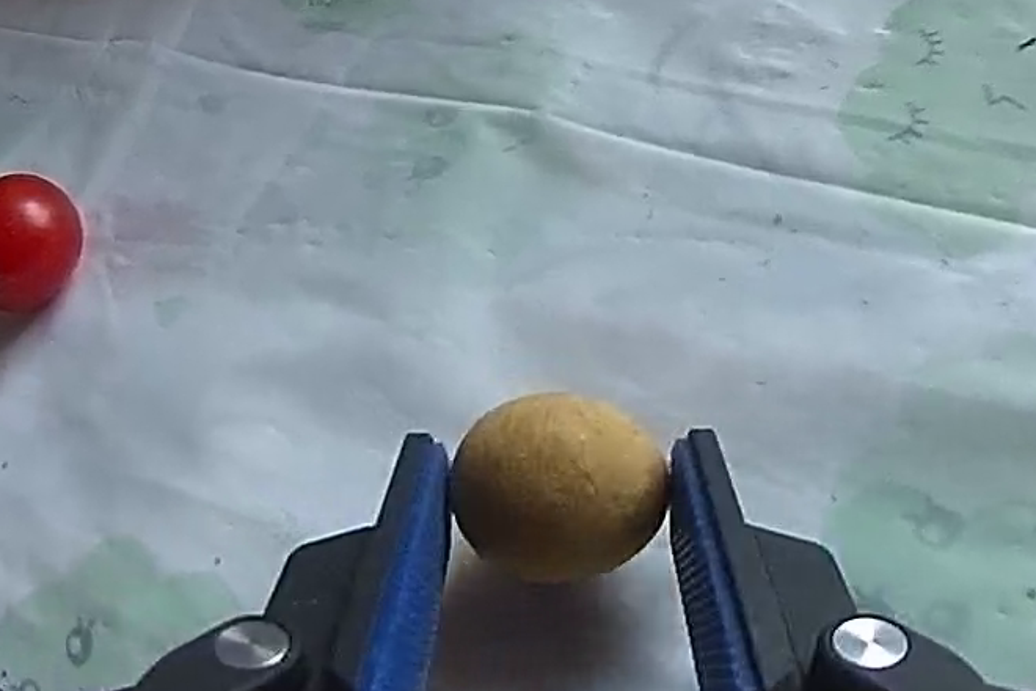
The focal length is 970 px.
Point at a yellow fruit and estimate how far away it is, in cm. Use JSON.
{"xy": [554, 493], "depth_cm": 11.3}
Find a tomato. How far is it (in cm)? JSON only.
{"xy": [14, 245], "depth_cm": 17.0}
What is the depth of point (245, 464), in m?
0.149
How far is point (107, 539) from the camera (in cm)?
14.4
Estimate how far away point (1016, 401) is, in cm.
13.0
